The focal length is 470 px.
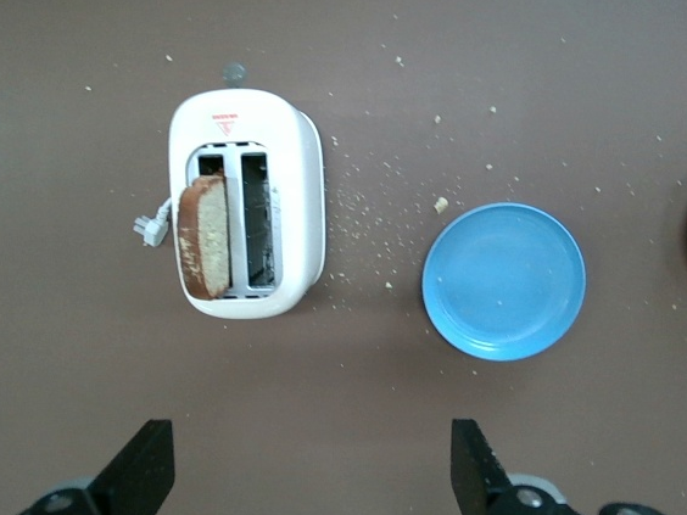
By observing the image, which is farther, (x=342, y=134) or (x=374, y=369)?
(x=374, y=369)

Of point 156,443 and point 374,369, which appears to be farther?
point 374,369

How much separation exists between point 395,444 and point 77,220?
526 mm

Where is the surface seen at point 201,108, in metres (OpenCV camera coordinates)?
(-0.131, -0.138, 0.434)

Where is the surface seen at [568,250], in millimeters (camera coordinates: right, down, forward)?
(276, -9, 576)

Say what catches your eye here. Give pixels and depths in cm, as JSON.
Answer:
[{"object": "toaster", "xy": [247, 205], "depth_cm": 45.8}, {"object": "table", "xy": [314, 465], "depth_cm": 66.1}]

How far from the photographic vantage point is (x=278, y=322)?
0.632 m

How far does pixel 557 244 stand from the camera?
0.579m

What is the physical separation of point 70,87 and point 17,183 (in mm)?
148

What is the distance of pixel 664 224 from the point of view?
1.905ft

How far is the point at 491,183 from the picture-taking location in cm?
58.6

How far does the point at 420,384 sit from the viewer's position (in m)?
0.632

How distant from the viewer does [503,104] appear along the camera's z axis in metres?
0.571

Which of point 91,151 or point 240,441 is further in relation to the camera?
point 240,441

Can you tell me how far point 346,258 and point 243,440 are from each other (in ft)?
0.973

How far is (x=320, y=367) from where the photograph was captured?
2.092 feet

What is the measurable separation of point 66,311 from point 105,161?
0.215 m

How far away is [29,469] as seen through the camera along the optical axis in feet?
2.263
